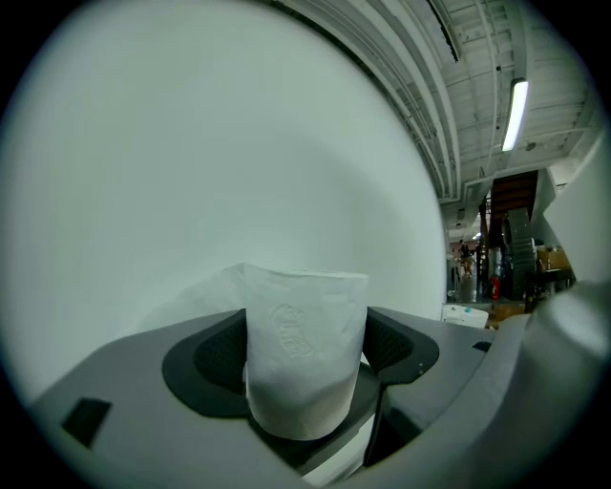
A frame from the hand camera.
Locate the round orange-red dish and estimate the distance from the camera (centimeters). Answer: round orange-red dish not found
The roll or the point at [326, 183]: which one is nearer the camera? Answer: the roll
